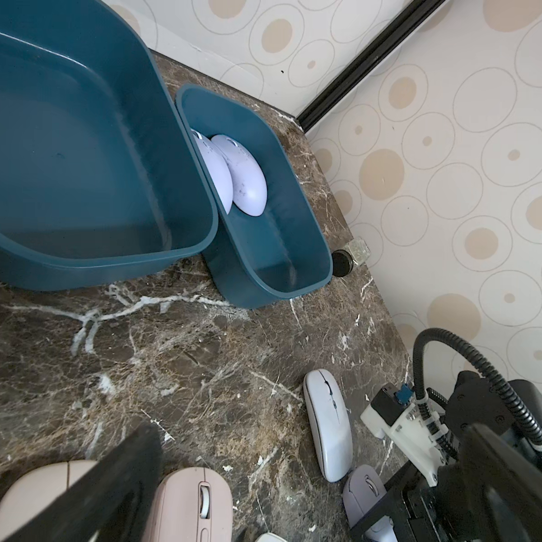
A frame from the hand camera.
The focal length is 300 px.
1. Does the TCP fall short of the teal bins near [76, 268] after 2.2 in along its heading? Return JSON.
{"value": true}
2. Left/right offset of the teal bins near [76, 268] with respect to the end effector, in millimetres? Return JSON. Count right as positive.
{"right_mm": -133}
